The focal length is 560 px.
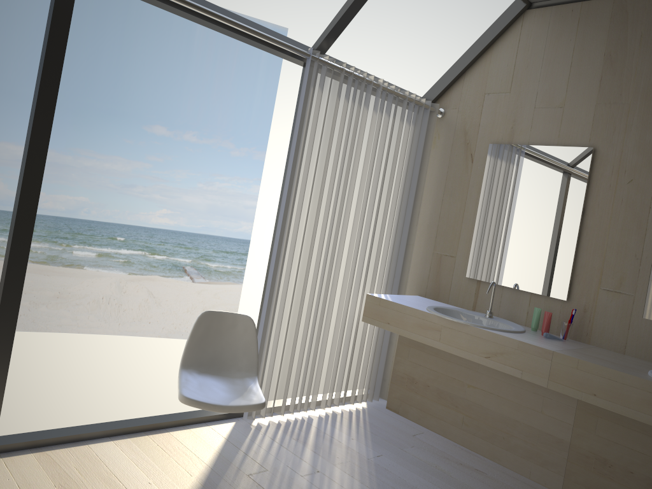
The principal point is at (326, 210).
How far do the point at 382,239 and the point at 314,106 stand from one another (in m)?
1.01

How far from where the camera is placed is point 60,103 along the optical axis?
462 inches

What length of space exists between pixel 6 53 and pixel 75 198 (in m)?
3.13

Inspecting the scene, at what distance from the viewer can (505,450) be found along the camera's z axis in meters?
3.16

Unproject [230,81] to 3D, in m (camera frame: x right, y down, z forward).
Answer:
(-2.26, -3.08, 13.40)

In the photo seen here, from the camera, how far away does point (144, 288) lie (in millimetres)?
12895

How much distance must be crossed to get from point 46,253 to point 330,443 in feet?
34.8

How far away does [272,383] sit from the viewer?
321cm

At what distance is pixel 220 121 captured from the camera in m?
13.4

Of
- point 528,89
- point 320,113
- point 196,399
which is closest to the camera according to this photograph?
point 196,399

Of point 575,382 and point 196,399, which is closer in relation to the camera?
point 196,399

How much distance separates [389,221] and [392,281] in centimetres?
41

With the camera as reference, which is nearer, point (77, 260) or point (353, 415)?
point (353, 415)

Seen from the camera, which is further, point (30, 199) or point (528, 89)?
point (528, 89)

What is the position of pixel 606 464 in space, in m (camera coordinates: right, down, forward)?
(1.39, 1.26, 2.79)

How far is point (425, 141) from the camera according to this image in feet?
12.8

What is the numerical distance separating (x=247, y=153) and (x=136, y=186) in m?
2.70

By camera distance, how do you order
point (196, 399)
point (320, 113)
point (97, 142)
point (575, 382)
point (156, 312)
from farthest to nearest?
1. point (156, 312)
2. point (97, 142)
3. point (320, 113)
4. point (575, 382)
5. point (196, 399)

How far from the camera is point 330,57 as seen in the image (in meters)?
3.39

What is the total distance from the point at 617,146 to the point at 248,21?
210 cm

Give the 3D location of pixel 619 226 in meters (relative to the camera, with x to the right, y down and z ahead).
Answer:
(1.57, 0.08, 3.02)

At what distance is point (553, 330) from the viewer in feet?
10.5

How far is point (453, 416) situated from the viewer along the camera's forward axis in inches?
135
